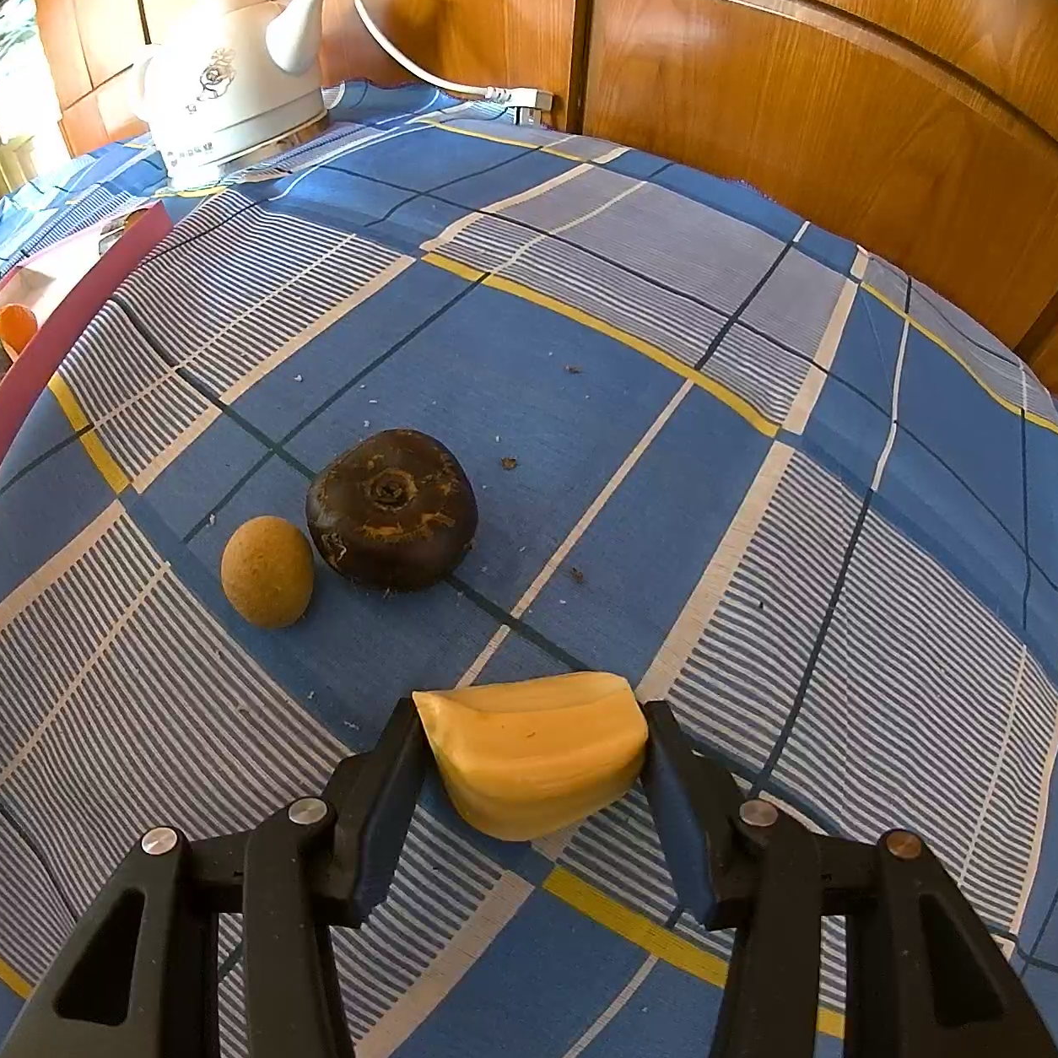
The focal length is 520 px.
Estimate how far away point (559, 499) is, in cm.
14.6
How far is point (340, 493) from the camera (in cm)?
11.8
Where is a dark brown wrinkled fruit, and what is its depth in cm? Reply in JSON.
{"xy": [395, 504], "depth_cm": 11.8}
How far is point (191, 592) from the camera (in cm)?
12.7
